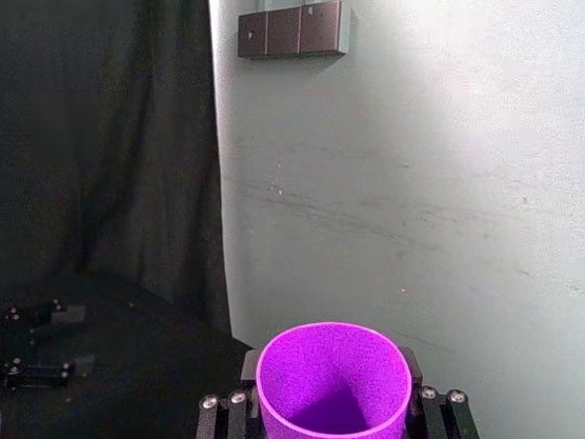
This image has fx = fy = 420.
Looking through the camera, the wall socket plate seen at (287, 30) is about 82.0 cm away.
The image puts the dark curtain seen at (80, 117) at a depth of 84.3 cm.
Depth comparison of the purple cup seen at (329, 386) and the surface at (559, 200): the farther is the surface at (559, 200).
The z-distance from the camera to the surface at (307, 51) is 79.8 cm.
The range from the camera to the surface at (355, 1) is 75.3 cm.
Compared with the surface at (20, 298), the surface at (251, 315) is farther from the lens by 30.6 cm.
